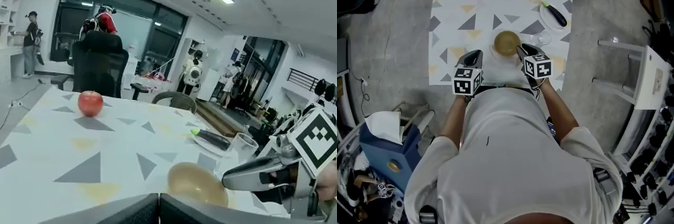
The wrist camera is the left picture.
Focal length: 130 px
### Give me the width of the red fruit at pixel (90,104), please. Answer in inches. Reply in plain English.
My estimate is 2.9 inches.

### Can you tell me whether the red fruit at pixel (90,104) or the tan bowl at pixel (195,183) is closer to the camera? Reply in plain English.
the tan bowl

